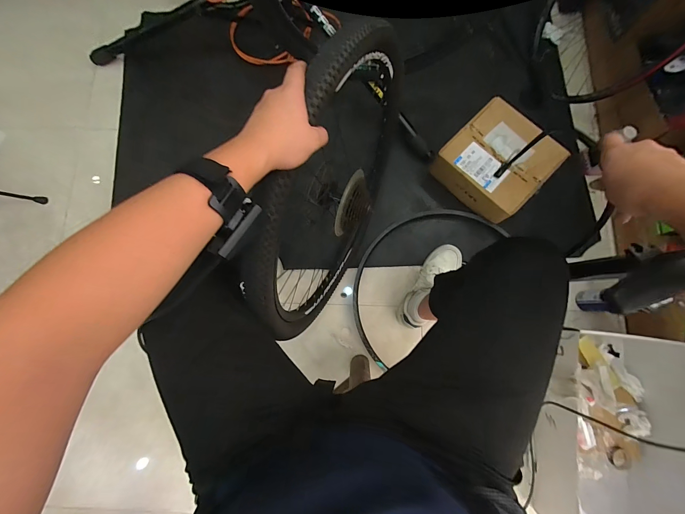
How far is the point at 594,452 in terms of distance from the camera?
803mm

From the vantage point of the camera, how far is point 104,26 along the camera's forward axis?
143.3 centimetres

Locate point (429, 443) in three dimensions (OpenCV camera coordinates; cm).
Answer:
(10.6, 22.8, 36.2)

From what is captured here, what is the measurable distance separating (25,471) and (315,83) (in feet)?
1.325

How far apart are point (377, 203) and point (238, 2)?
3.247ft

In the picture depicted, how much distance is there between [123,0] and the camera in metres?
1.379

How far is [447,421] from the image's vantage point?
0.377 meters

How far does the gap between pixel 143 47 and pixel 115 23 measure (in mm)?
485

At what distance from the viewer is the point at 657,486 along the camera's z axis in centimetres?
77.1

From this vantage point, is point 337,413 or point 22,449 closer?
point 22,449

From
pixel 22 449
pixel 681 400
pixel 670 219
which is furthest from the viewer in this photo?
pixel 681 400

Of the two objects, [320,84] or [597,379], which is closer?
[320,84]

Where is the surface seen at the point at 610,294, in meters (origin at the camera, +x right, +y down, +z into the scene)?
(0.273, 0.038, 0.302)

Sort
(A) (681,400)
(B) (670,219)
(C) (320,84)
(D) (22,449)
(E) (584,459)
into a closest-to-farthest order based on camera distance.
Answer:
(D) (22,449), (B) (670,219), (C) (320,84), (A) (681,400), (E) (584,459)

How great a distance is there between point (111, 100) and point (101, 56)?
0.158 m

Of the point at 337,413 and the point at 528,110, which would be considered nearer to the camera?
the point at 337,413

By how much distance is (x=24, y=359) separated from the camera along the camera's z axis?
166mm

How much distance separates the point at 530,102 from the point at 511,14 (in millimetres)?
298

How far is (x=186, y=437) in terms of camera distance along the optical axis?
1.316 feet

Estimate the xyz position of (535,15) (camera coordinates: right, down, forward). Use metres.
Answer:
(0.660, -0.823, 1.013)

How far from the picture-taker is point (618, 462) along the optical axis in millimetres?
799

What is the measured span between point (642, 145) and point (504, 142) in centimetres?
59.8

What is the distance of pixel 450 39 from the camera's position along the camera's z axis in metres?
0.857
